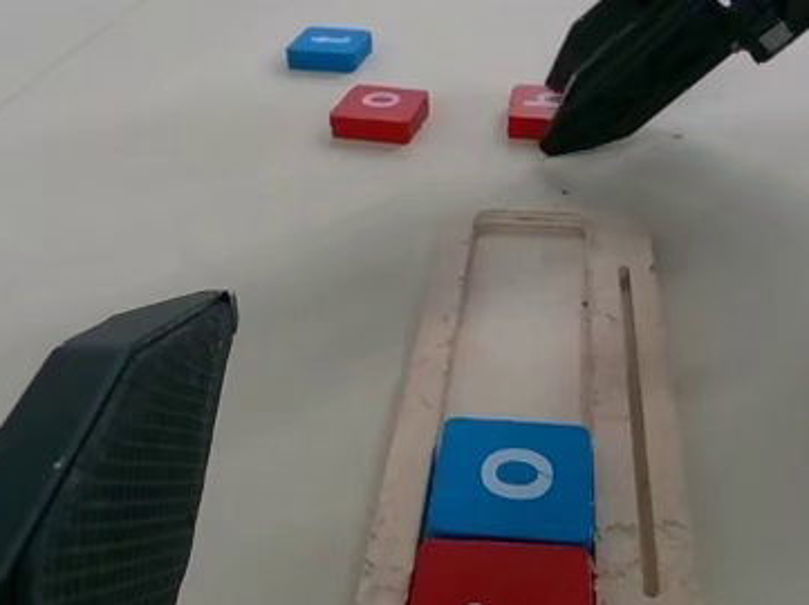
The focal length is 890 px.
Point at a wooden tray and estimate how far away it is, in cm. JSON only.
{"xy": [545, 312], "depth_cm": 23.6}
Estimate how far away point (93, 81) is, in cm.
38.8
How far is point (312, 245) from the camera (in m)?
0.267
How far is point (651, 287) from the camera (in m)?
0.246
